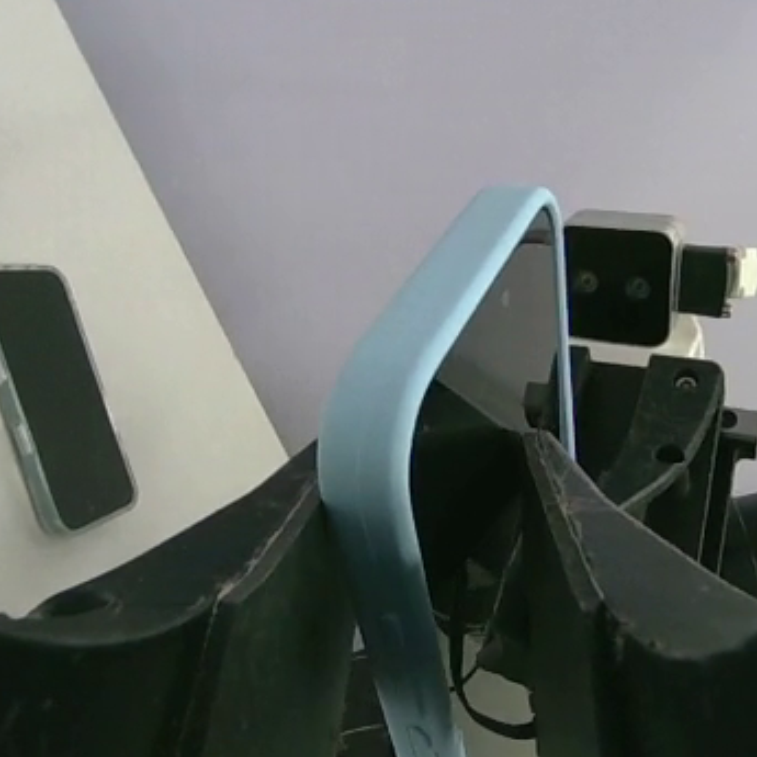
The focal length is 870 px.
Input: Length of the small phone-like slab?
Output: 150 mm.
